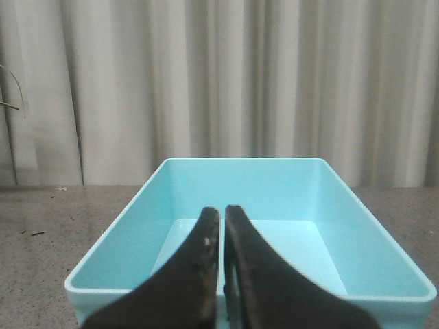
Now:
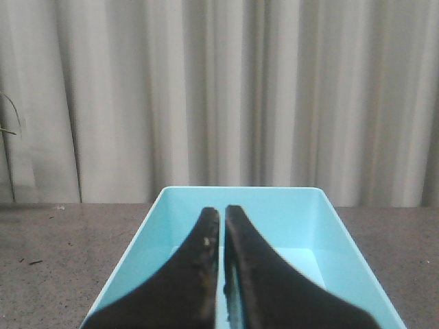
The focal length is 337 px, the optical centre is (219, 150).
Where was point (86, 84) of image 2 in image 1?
[89, 65]
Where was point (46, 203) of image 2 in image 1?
[48, 185]
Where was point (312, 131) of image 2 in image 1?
[314, 112]
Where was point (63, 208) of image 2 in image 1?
[65, 189]
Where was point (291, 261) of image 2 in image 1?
[293, 231]
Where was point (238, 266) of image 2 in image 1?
on the gripper
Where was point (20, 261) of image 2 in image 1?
[22, 233]
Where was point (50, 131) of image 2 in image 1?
[53, 111]
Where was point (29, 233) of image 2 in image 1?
[31, 210]
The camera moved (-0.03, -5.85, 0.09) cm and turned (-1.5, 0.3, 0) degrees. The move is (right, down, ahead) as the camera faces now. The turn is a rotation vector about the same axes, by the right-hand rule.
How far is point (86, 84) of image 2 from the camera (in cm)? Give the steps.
In image 1: (89, 65)
Lens distortion: small
Corrected for the turn = (89, 65) rotated by (1.5, -0.3, 0) degrees = (86, 55)
Parallax in y = 55 − 84 = -29 px
Pixels from centre = 55 − 150 = -95 px
Depth = (focal length × move down − pixels from centre × move ahead) ÷ parallax = (337 × (-5.85) − (-95) × 0.09) ÷ (-29) = (-1971.45 − (-8.55)) ÷ (-29) = -1962.9 ÷ (-29) = 67.7 cm
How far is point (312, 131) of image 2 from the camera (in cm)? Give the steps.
In image 1: (314, 112)
Lens distortion: small
Corrected for the turn = (314, 112) rotated by (1.5, -0.3, 0) degrees = (312, 103)
Parallax in y = 103 − 131 = -28 px
Pixels from centre = 103 − 150 = -47 px
Depth = (focal length × move down − pixels from centre × move ahead) ÷ parallax = (337 × (-5.85) − (-47) × 0.09) ÷ (-28) = (-1971.45 − (-4.23)) ÷ (-28) = -1967.22 ÷ (-28) = 70.3 cm
